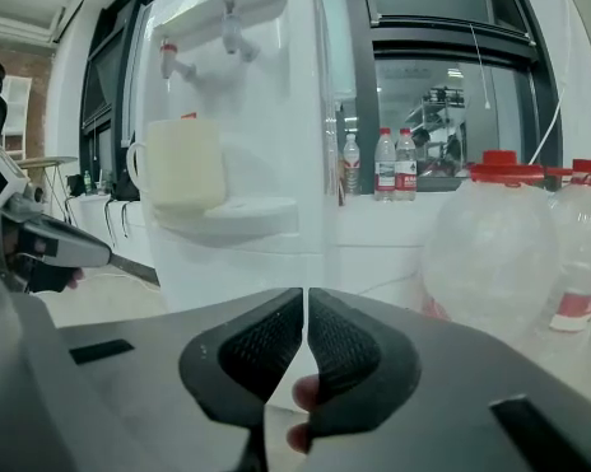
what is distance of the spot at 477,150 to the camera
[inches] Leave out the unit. 25.5
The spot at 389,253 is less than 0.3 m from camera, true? no
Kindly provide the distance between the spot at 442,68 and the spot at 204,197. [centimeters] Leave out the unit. 110.6
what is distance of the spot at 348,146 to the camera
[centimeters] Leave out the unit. 61.8
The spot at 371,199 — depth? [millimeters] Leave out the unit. 610
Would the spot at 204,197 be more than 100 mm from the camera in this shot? yes
